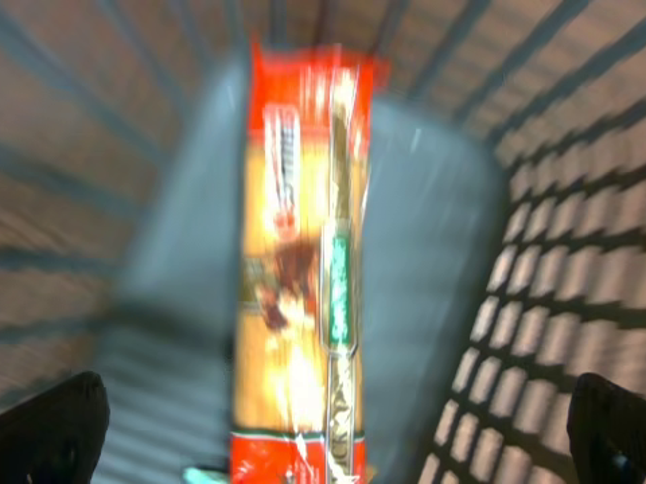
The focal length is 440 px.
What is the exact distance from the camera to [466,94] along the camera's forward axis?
25.9 centimetres

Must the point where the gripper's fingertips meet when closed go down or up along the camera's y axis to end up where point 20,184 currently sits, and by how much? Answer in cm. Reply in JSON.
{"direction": "up", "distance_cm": 5.9}

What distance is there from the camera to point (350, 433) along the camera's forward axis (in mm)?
265

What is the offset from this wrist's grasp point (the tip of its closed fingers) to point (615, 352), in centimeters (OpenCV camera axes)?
(11.7, 1.1, 7.8)

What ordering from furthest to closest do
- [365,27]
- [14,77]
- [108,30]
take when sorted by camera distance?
[365,27], [108,30], [14,77]

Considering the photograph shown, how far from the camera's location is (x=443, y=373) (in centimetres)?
29.8

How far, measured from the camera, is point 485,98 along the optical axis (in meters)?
0.25

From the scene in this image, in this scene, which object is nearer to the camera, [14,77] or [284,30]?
[14,77]

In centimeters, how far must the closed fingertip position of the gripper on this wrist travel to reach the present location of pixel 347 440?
19.1

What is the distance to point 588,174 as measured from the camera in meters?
0.23

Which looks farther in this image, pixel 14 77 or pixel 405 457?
pixel 405 457

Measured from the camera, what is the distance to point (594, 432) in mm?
77

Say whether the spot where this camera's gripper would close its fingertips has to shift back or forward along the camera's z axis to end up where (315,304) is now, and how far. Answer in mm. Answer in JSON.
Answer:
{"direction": "forward", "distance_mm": 172}

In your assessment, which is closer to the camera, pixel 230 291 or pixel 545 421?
pixel 545 421

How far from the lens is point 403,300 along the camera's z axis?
12.25 inches

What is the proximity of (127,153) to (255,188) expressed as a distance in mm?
74

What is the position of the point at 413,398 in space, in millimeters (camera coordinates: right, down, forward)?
(64, 110, 306)

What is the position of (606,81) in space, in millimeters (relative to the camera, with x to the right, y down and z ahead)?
(129, -73, 194)

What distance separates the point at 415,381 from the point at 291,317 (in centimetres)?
10.7

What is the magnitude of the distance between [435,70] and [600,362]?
175 millimetres

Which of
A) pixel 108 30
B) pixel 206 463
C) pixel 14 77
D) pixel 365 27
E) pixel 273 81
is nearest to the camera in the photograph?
pixel 14 77

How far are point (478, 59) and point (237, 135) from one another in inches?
6.50

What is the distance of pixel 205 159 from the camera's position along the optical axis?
1.003 feet

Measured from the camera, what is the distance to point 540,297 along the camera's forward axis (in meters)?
0.23

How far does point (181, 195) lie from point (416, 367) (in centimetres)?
20.4

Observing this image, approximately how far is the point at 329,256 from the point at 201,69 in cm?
14.1

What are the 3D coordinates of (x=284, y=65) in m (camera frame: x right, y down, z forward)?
(-0.024, -0.110, 0.271)
